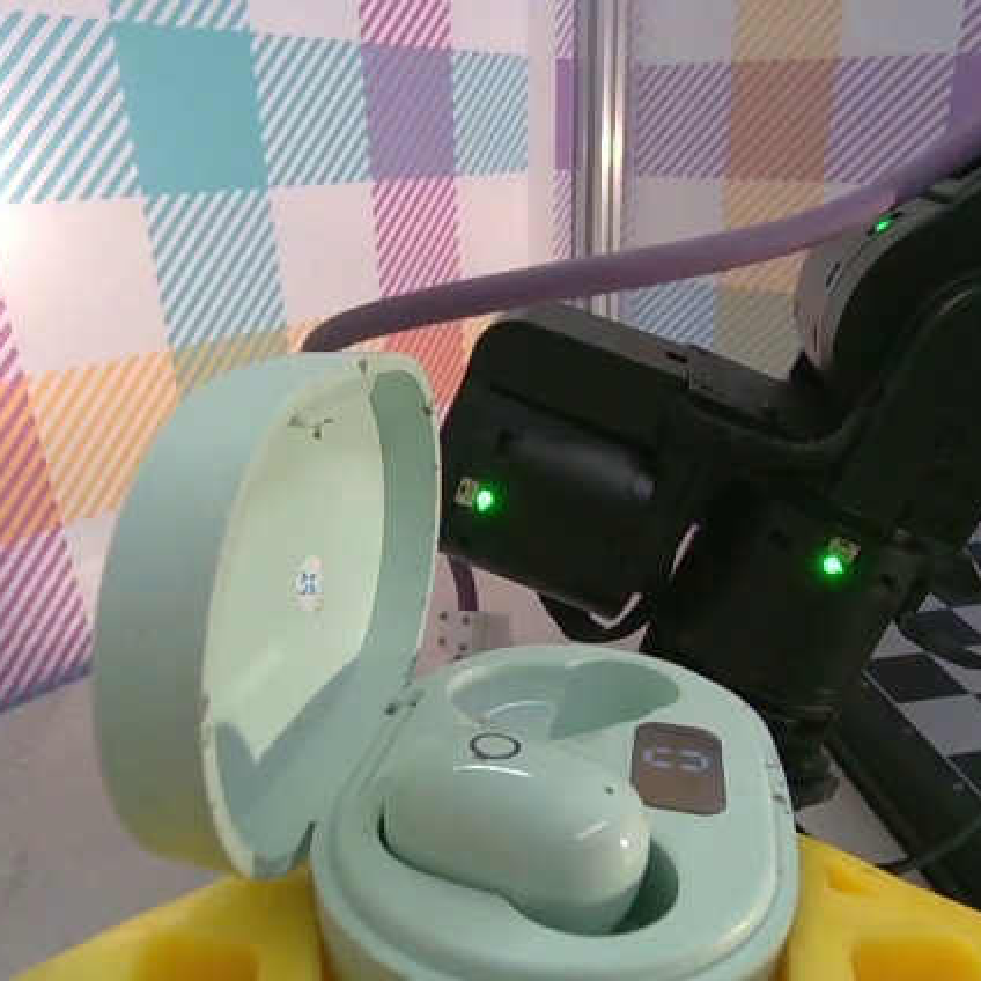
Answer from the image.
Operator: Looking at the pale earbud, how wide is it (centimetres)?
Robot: 1.2 cm.
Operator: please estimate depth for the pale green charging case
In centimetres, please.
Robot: 8.1 cm.
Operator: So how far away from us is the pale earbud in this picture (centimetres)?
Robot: 6.5 cm.
